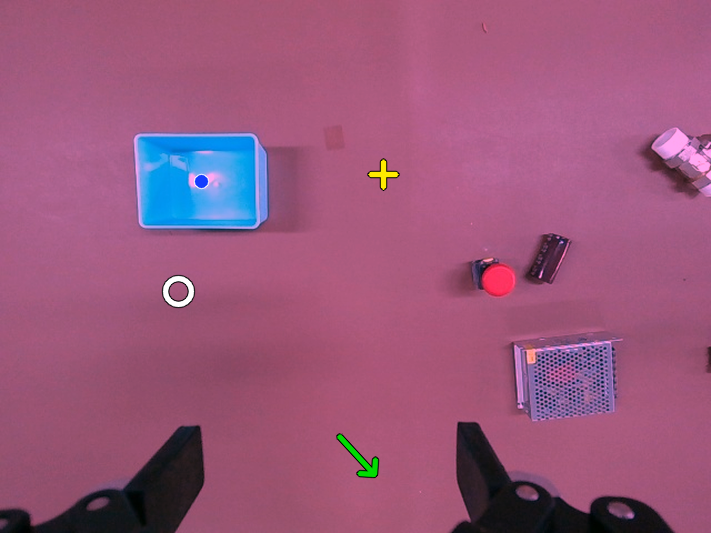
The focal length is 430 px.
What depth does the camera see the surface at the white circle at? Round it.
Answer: About 58 centimetres.
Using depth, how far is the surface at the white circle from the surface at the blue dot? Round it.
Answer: About 15 centimetres.
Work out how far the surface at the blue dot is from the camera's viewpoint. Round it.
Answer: About 56 centimetres.
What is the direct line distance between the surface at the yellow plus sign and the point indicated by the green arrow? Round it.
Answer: About 42 centimetres.
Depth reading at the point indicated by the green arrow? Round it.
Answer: About 61 centimetres.
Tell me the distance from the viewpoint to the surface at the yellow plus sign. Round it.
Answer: About 56 centimetres.
